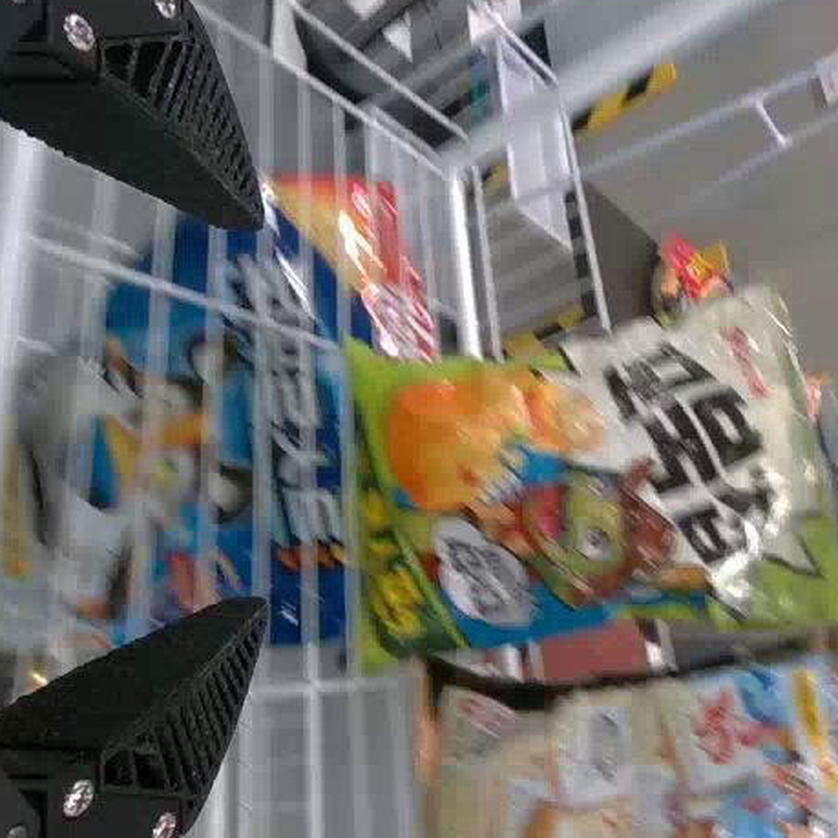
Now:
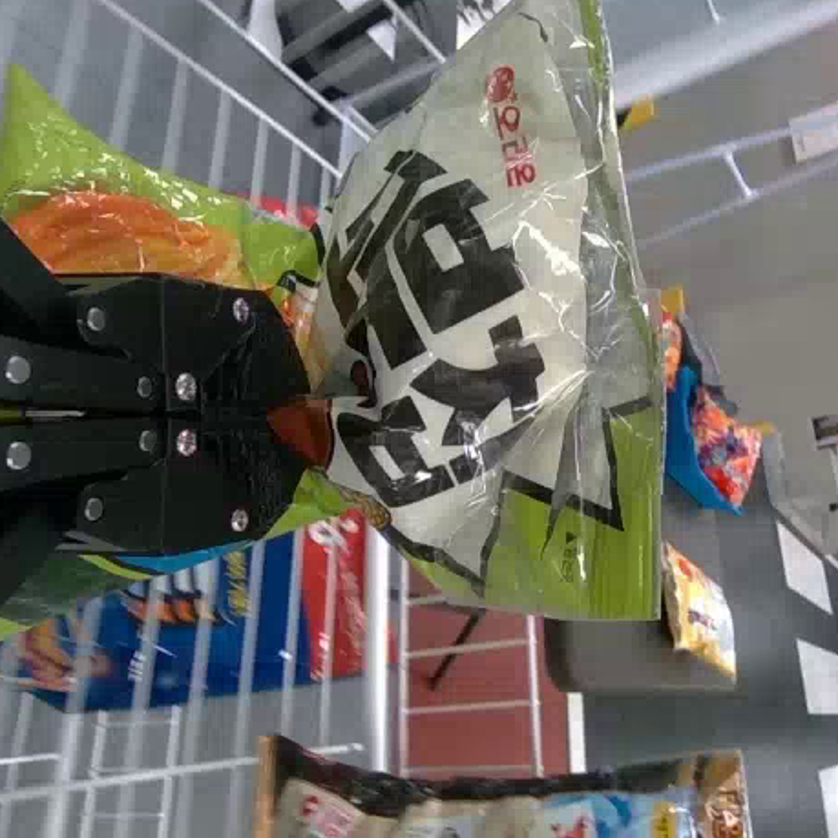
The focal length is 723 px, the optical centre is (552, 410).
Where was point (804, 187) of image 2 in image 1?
[836, 127]
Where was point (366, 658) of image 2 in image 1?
hidden
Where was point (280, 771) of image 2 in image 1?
[435, 682]
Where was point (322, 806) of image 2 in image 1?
[479, 705]
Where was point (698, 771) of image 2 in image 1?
[830, 640]
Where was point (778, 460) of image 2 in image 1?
[835, 417]
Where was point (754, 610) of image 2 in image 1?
hidden
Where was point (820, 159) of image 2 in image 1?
out of view
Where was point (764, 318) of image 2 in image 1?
[810, 266]
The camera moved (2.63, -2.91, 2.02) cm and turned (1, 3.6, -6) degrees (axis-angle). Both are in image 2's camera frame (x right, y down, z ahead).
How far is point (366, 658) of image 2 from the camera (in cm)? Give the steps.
Match in image 1: hidden, so can't triangulate
Depth by eye ≈ 37.7 cm
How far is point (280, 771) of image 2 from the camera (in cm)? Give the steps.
Match in image 1: (435, 682)
Lens distortion: small
Corrected for the turn = (435, 682) rotated by (-1, -3.6, 6) degrees = (358, 684)
Parallax in y = 684 - 771 = -87 px
Pixels from centre = 684 - 410 = 274 px
Depth = (focal length × move down - pixels from centre × move ahead) / parallax = (723 × (-2.91) - 274 × 2.02) / (-87) = (-2103.93 - 553.48) / (-87) = -2657.41 / (-87) = 30.5 cm
